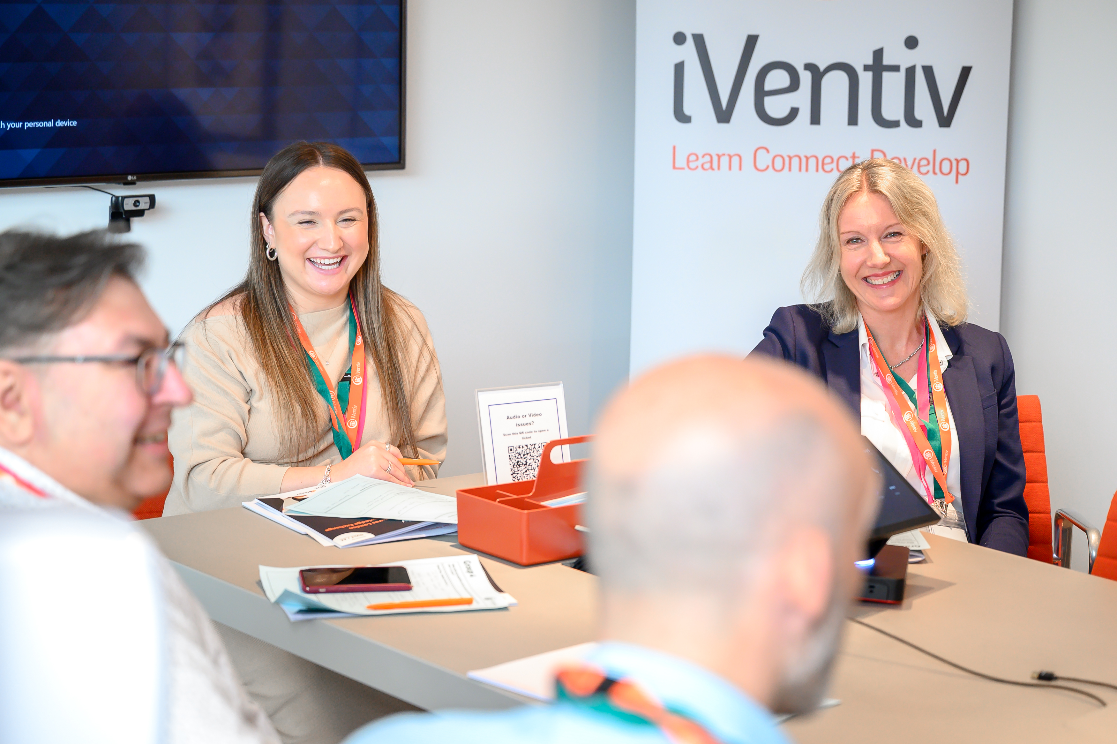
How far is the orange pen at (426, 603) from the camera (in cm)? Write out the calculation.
Edges: (366, 607), (472, 600)
True size across the line of sight ≈ 16.9 cm
Apparent size = √((472 − 366)² + (607 − 600)²) = 106 px
Focal length ≈ 1080 px
Distance from the camera = focal length × true size ÷ apparent size = 1080 × 16.9 ÷ 106 = 172.2 cm
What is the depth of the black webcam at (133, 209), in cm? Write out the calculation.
Edges: (109, 206), (155, 206)
True size across the line of sight ≈ 14.7 cm
Apparent size = 155 − 109 = 46 px
Distance from the camera = focal length × true size ÷ apparent size = 1080 × 14.7 ÷ 46 = 345.1 cm
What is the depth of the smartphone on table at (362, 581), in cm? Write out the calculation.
Edges: (300, 580), (409, 578)
True size across the line of sight ≈ 18.0 cm
Apparent size = √((409 − 300)² + (580 − 578)²) = 109 px
Distance from the camera = focal length × true size ÷ apparent size = 1080 × 18.0 ÷ 109 = 178.3 cm
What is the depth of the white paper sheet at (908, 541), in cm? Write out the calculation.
Edges: (886, 543), (929, 544)
True size across the line of sight ≈ 8.3 cm
Apparent size = √((929 − 886)² + (544 − 543)²) = 43 px
Distance from the camera = focal length × true size ÷ apparent size = 1080 × 8.3 ÷ 43 = 208.5 cm
